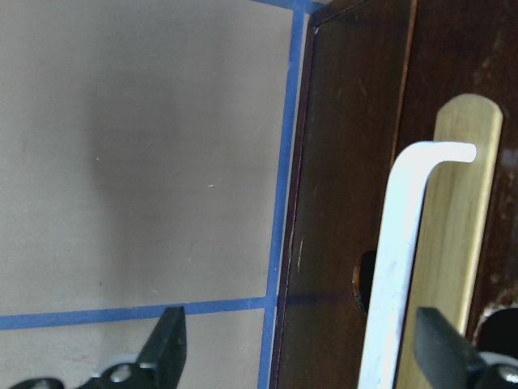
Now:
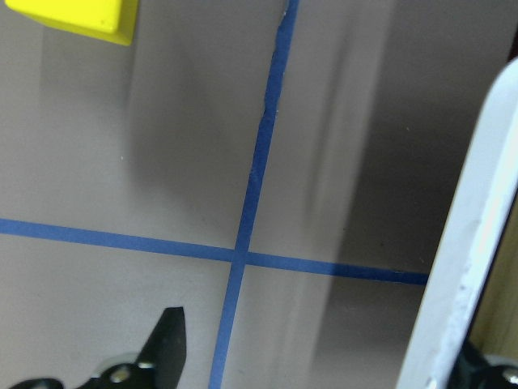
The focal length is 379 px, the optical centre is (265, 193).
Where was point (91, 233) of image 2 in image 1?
out of view
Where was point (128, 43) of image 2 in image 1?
out of view
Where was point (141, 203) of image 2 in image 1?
out of view
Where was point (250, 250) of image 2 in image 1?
out of view
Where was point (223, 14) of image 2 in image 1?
out of view
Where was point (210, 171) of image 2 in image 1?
out of view
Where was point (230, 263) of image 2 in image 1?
out of view
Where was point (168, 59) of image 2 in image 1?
out of view
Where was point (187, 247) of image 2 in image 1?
out of view
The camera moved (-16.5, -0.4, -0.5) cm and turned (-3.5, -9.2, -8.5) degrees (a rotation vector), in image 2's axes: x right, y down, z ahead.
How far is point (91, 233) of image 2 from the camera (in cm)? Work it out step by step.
In image 1: out of view, so can't triangulate
Estimated depth ≈ 25.5 cm
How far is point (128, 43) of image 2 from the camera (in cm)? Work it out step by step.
In image 1: out of view, so can't triangulate
Estimated depth ≈ 22.2 cm
